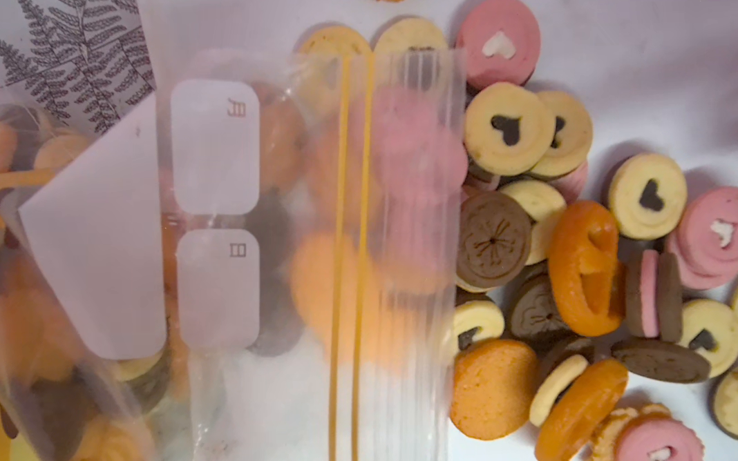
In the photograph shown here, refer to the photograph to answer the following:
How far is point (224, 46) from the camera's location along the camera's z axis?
0.582 feet

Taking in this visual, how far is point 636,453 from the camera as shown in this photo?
0.626 ft

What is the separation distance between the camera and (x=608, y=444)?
0.194 meters

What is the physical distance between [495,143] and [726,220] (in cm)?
9.1

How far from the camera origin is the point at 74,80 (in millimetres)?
175

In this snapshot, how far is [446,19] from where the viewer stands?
187 mm

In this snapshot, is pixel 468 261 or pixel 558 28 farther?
pixel 558 28

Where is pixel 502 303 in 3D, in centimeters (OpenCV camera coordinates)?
(5.2, 2.8, 19.0)

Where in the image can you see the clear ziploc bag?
(213,277)

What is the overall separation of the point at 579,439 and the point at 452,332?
6.4 cm

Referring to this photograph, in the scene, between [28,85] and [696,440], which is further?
[696,440]

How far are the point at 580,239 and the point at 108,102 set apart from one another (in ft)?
0.598

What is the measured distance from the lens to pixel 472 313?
0.587 ft

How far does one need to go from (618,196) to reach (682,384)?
0.084 meters

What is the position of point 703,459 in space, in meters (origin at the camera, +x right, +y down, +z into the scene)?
(0.141, 0.092, 0.207)

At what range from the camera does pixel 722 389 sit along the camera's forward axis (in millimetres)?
198

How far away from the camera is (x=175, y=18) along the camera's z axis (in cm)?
17.7
